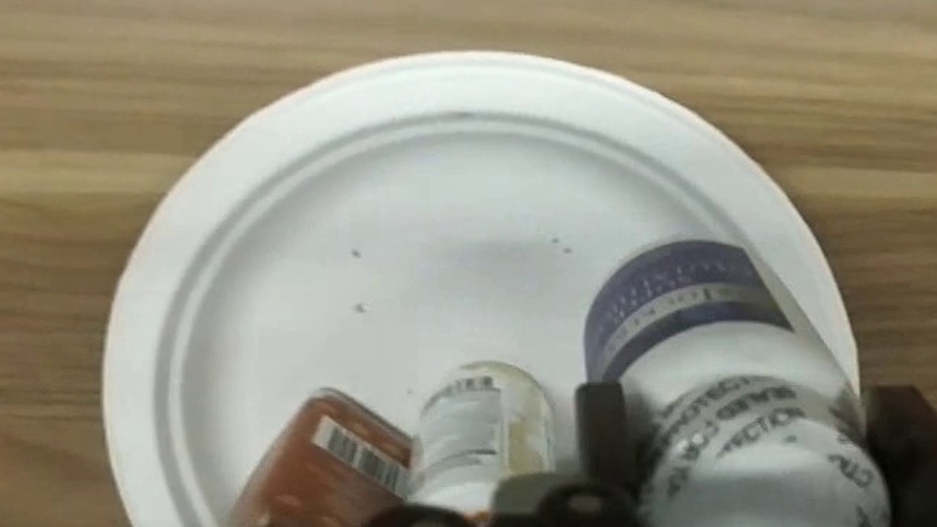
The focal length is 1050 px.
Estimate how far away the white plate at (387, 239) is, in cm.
29.7
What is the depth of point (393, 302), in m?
0.313
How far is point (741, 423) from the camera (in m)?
0.155
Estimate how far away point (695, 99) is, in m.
0.298
